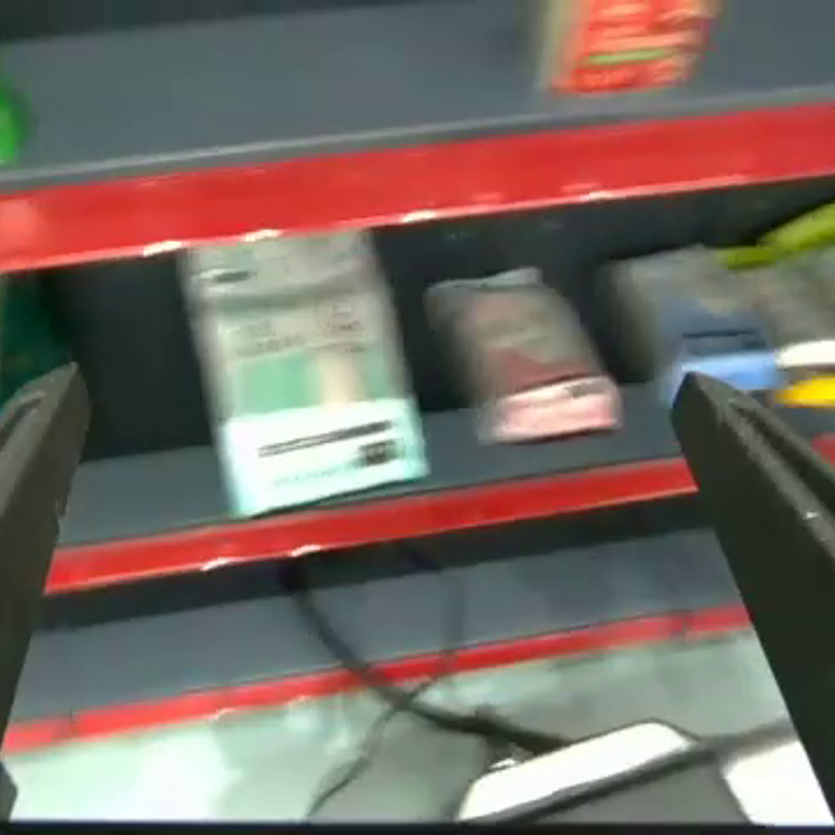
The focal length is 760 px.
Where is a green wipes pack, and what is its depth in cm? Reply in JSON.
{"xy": [291, 309], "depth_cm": 72.0}
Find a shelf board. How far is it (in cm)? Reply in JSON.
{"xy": [353, 117], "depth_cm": 40.1}
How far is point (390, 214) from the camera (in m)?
0.410
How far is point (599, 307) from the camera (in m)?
0.888
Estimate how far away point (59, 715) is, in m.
0.982
